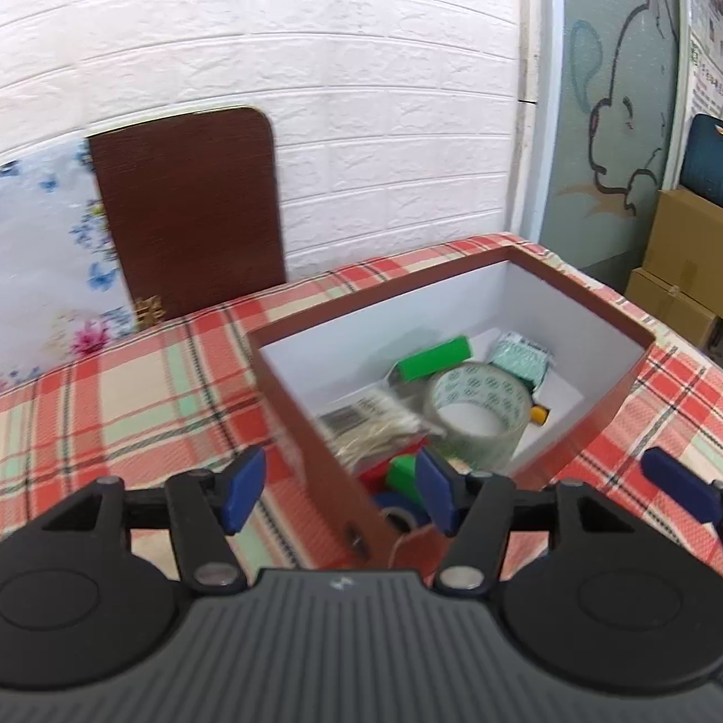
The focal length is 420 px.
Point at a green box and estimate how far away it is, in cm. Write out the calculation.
Location: (435, 360)
Endpoints: (399, 373), (470, 346)
Apparent size = sqrt((470 - 399)**2 + (373 - 346)**2) = 76 px
Real size ~ 6.0 cm
Depth = focal length * real size / apparent size = 420 * 6.0 / 76 = 33.2 cm
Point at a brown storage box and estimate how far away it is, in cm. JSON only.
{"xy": [624, 328], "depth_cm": 28.6}
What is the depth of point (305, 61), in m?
0.399
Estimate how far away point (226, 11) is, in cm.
32.1
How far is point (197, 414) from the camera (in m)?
0.351
